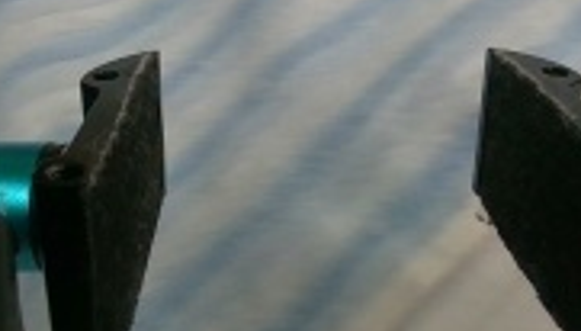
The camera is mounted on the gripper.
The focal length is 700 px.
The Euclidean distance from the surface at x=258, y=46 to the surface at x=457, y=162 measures 0.049 m.
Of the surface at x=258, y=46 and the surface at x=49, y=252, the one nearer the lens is the surface at x=49, y=252.
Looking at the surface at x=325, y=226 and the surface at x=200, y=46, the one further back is the surface at x=200, y=46.
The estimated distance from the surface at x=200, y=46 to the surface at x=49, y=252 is 0.089 m.
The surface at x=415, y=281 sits 0.127 m from the camera.
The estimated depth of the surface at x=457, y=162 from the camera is 0.137 m.
